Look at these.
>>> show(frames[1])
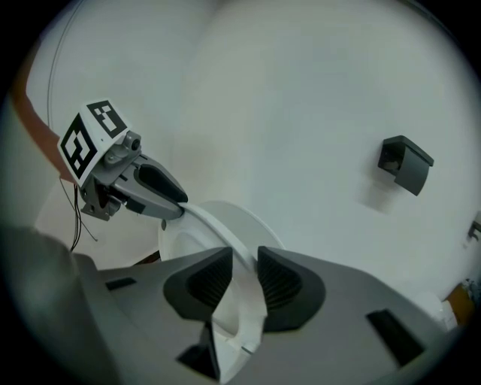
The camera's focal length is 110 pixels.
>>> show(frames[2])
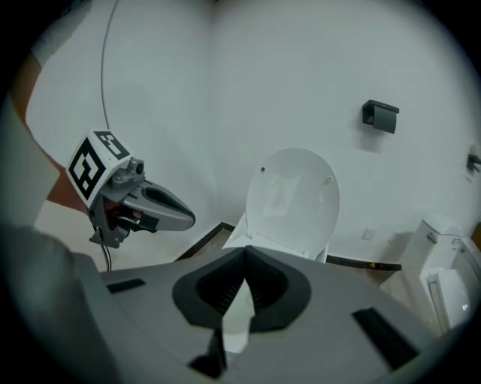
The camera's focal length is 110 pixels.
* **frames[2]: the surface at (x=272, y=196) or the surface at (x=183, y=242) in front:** the surface at (x=272, y=196)
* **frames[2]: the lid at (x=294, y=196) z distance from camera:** 16.2 in
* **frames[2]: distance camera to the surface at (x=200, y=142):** 32.2 in
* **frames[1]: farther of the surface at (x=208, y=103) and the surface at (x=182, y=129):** the surface at (x=182, y=129)
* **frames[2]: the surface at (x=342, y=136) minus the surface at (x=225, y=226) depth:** -29.7 in
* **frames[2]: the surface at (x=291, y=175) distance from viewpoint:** 16.1 in
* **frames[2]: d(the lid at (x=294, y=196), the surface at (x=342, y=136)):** 18.3 in
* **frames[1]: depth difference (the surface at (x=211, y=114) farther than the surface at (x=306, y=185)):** 4.5 in
